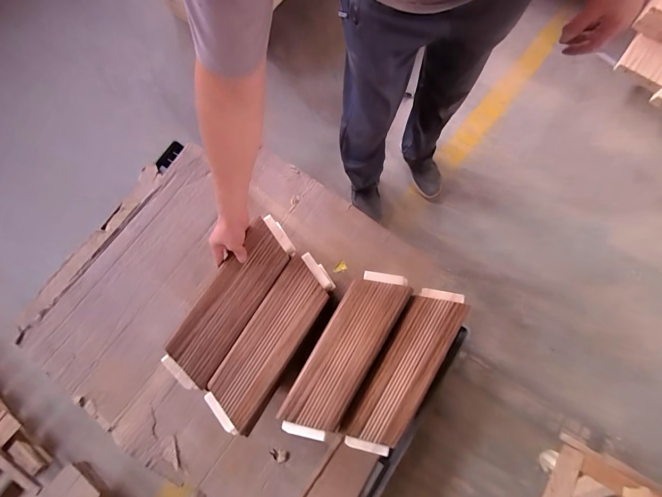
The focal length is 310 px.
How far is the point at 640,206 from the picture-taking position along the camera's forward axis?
130.0 cm

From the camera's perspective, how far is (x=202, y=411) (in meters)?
0.956

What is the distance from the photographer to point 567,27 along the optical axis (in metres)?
0.506

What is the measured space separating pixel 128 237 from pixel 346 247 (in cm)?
77.3

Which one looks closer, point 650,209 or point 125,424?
point 125,424

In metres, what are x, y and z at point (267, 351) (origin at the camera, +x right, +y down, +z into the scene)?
(-0.137, 0.221, 0.662)

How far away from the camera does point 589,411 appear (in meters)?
1.081

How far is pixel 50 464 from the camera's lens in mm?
1106

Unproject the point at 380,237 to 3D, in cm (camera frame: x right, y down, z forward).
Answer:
(16.7, -3.7, 104.2)

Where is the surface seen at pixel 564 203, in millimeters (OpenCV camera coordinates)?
(961, -187, 1264)

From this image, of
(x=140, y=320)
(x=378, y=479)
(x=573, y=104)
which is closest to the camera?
(x=378, y=479)

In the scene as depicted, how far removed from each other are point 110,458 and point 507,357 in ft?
4.922

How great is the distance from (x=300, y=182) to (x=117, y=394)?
90.9cm

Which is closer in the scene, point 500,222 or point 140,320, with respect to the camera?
point 140,320

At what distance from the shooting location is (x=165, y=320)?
40.93 inches

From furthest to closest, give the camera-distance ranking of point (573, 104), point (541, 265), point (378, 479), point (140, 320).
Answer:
point (573, 104) > point (541, 265) > point (140, 320) > point (378, 479)

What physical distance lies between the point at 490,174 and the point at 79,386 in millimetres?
1684

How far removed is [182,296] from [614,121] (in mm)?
1899

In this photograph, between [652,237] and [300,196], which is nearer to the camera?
[300,196]

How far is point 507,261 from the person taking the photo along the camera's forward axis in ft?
3.933

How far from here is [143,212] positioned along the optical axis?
110.6 centimetres

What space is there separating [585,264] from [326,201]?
1061mm

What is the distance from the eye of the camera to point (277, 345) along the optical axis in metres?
0.663
